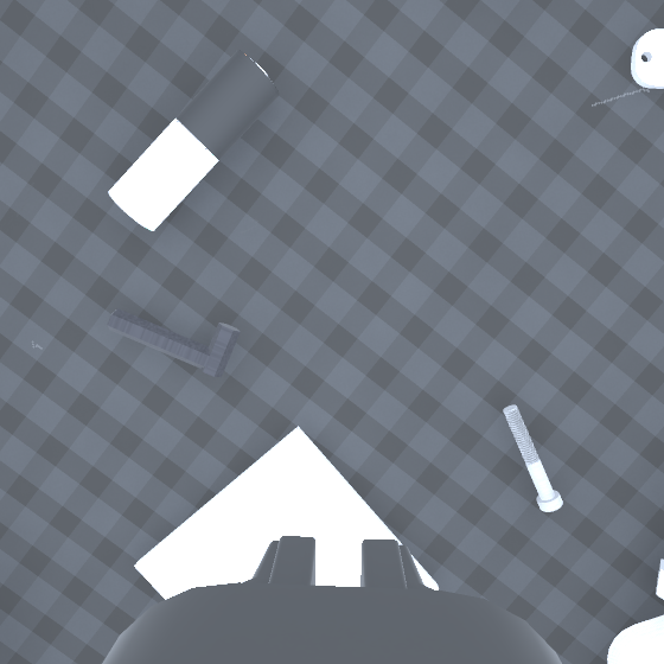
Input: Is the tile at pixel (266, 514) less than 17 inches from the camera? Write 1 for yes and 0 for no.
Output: 1
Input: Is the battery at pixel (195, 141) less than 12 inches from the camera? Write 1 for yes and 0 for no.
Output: 1
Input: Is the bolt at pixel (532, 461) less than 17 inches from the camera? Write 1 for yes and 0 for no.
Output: 1
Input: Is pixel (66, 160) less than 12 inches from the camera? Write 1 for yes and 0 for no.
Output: 1
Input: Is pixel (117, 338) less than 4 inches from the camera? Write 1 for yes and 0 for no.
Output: 0
